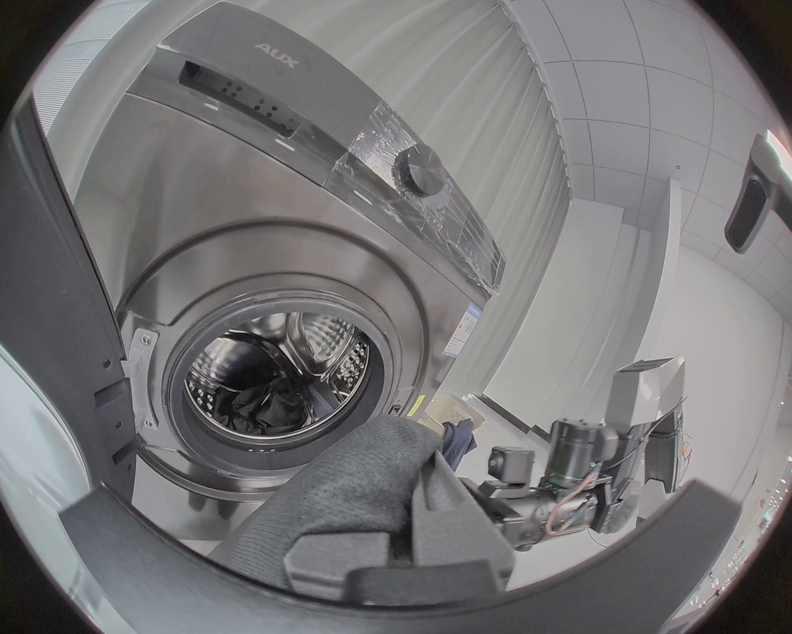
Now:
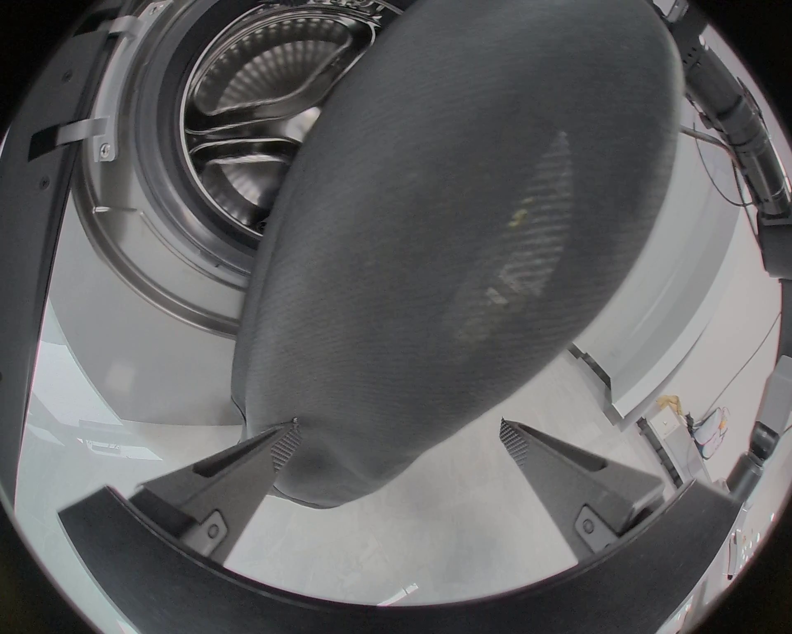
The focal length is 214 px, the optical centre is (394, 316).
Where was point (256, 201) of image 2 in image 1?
[227, 367]
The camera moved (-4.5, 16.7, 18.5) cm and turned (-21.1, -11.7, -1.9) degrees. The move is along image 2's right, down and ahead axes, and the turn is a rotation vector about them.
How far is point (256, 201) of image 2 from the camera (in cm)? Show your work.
In image 1: (227, 367)
Lens distortion: too large to triangulate
Depth ≈ 35.9 cm
